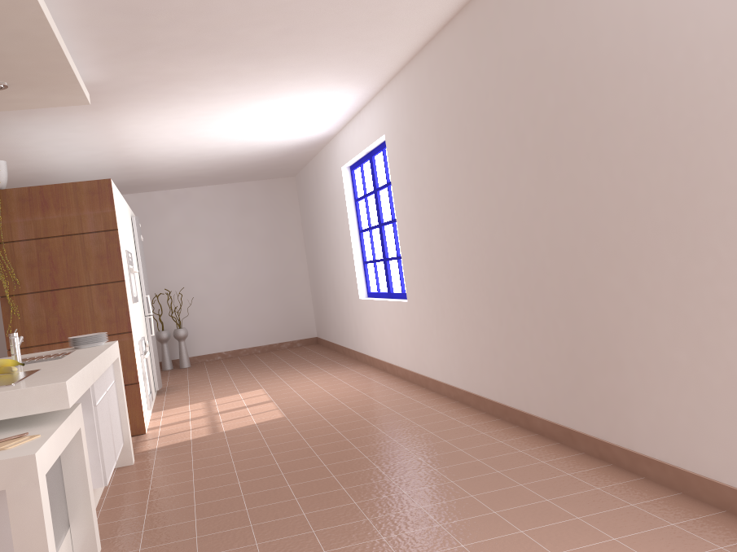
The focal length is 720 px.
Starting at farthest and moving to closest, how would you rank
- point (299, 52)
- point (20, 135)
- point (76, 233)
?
point (20, 135)
point (76, 233)
point (299, 52)

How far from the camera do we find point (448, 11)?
4.29m

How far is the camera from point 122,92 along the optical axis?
501 centimetres

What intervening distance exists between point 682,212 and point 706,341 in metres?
0.48

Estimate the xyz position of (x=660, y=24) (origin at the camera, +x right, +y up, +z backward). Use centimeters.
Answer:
(107, 93, -266)

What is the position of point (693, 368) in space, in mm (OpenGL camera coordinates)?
(1228, -349, -2756)

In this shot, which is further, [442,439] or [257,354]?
[257,354]

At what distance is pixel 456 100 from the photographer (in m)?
4.55

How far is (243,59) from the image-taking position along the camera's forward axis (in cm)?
464

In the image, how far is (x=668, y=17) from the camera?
2617 millimetres

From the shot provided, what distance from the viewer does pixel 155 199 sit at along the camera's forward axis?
33.3ft

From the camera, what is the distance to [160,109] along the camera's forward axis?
222 inches

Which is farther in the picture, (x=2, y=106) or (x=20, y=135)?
(x=20, y=135)

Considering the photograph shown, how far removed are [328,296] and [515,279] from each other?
5.52m

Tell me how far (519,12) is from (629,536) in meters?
2.49

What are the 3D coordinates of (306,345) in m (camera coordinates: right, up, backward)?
(-0.91, -1.02, -10.62)

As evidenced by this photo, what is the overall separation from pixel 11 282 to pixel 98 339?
54.8 inches

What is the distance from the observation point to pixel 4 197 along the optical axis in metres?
5.35

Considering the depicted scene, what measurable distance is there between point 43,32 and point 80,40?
0.57 metres

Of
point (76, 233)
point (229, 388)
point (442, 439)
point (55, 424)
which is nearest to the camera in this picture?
point (55, 424)

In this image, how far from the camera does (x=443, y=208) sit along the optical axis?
5.03m

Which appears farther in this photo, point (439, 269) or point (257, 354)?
point (257, 354)

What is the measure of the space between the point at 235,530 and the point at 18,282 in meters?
3.19
